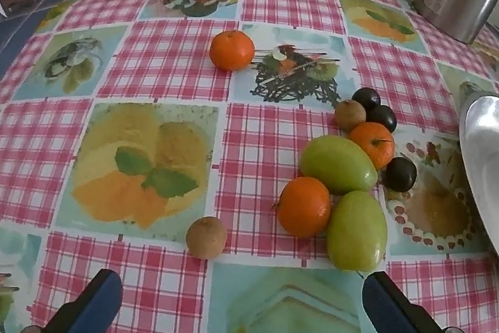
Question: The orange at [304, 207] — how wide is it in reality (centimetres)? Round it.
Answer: 4 centimetres

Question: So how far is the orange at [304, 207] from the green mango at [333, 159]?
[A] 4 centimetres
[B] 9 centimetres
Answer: A

